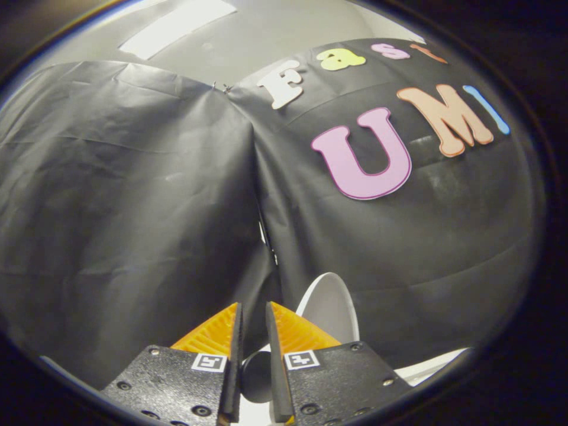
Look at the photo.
Prompt: What's the depth of the surface at (x=255, y=87) in this frame?
1: 0.45m 2: 1.62m 3: 3.09m 4: 0.85m
Response: 4

Prompt: What's the depth of the surface at (x=243, y=120) in this frame?
1: 1.42m 2: 0.78m
Response: 2

Prompt: What's the depth of the surface at (x=145, y=153) in this frame?
1: 0.47m 2: 0.82m 3: 0.16m 4: 0.28m
Response: 1

Prompt: What's the depth of the surface at (x=400, y=226) in this frame?
1: 0.99m 2: 0.48m
Response: 2

Prompt: What's the depth of the surface at (x=297, y=280) in this frame?
1: 0.58m 2: 1.21m 3: 2.53m
Response: 1

